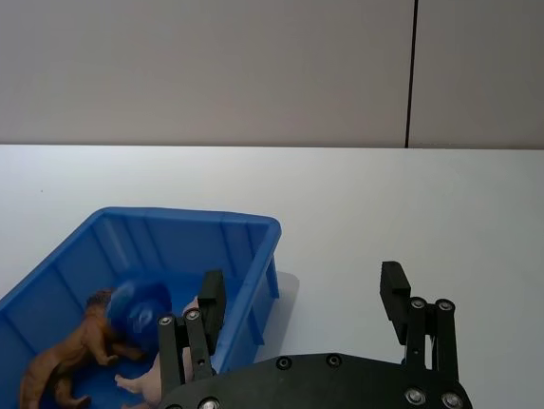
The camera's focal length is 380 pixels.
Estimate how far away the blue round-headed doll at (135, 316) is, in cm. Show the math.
Actual span ≈ 4.8 cm
Opposite edges: (126, 340), (151, 279)
Span in the image = √((151 - 126)² + (340 - 279)²) = 66 px
Distance from the camera = focal length · actual span / span in the image = 380 · 4.8 / 66 = 27.6 cm
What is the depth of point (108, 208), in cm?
34.6
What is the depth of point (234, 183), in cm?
49.5
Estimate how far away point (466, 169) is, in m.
0.464
